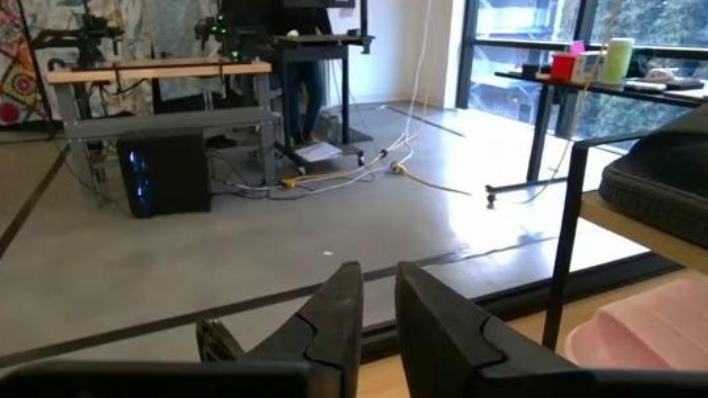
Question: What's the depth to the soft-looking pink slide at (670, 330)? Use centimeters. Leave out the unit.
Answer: 30.5

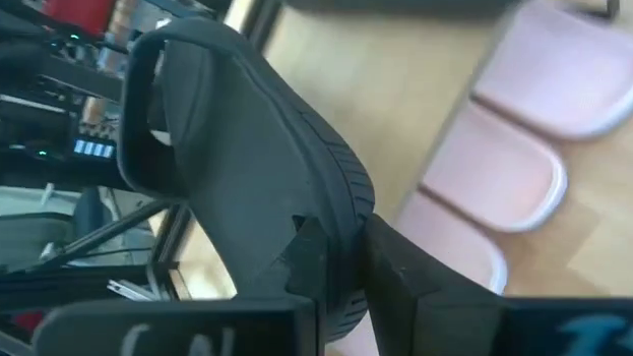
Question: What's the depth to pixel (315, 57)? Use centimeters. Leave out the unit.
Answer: 26.5

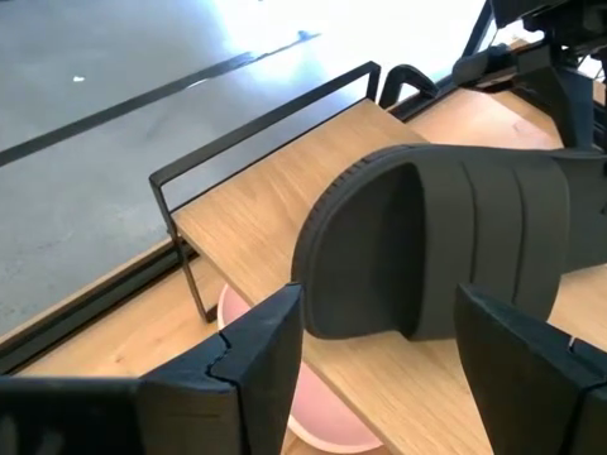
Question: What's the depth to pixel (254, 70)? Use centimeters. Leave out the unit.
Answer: 210.4

